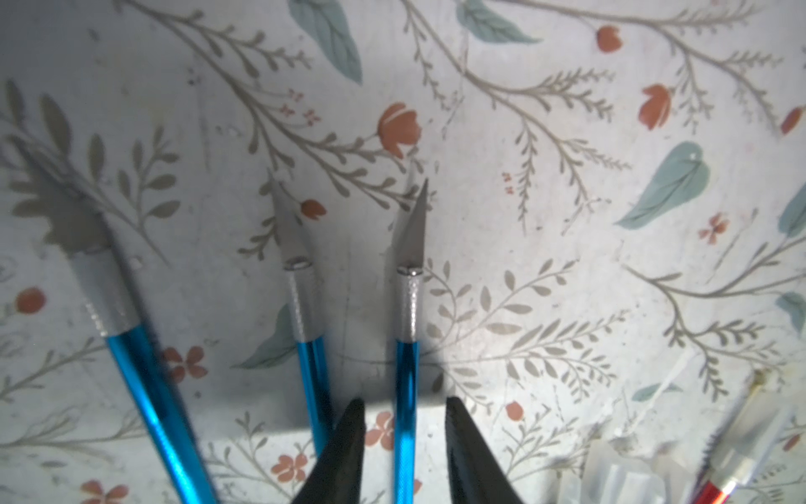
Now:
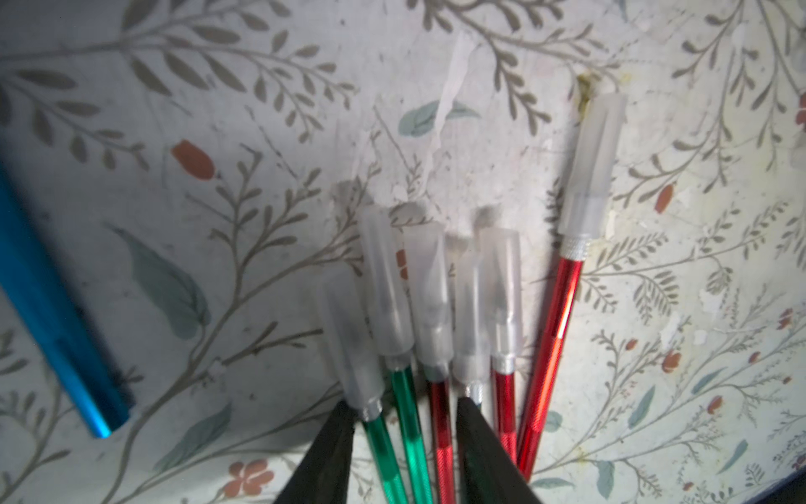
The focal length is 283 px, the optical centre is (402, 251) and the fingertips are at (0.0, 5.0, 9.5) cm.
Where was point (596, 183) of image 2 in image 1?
[756, 450]
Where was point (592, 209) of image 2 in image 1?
[746, 465]
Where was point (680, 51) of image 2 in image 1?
out of view
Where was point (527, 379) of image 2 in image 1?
out of view
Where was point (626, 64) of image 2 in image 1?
[791, 363]
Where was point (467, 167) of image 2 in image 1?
[664, 419]
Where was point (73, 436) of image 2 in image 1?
out of view
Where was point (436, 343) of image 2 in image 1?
out of view
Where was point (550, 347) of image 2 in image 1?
out of view
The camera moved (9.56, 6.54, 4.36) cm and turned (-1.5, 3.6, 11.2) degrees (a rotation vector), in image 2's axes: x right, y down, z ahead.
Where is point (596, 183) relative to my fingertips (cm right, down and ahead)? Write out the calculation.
Match in image 1: (756, 450)
Lens distortion: small, but non-square pixels can throw off triangulation
Estimated depth ≈ 8.6 cm
Right of the camera ≈ 5.9 cm
Down from the camera ≈ -1.9 cm
Offset = (right, down, depth) - fingertips = (5.9, -1.9, 8.6) - (0.0, 5.0, 9.5) = (5.9, -6.9, -0.9) cm
Is that point where the fingertips would close? no
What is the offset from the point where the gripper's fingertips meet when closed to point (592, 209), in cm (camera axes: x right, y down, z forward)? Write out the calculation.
Match in image 1: (746, 465)
Lens distortion: small, but non-square pixels can throw off triangulation
Estimated depth ≈ 8.7 cm
Right of the camera = (x - centre x) · depth / focal length = (592 - 402) · 8.7 / 283 = 5.8 cm
Down from the camera = (y - centre y) · depth / focal length = (209 - 251) · 8.7 / 283 = -1.3 cm
Offset = (right, down, depth) - fingertips = (5.8, -1.3, 8.7) - (0.0, 5.0, 9.5) = (5.8, -6.3, -0.8) cm
Is that point where the fingertips would close? no
